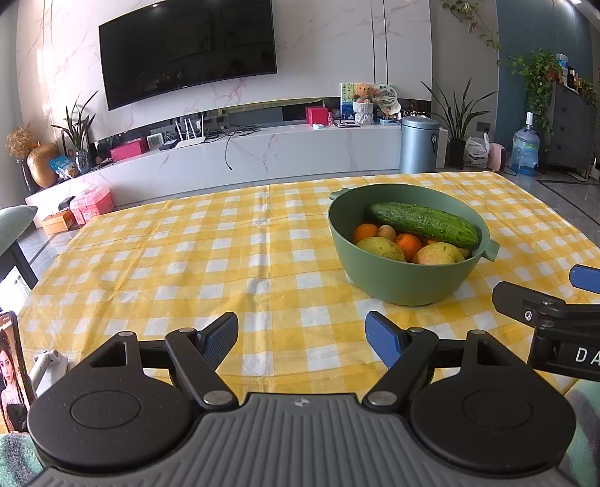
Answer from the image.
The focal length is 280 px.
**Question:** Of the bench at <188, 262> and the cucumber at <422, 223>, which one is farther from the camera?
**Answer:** The bench is more distant.

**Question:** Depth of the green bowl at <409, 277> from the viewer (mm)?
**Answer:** Estimated at 246 mm.

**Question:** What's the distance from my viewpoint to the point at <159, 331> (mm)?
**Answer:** Its depth is about 285 mm.

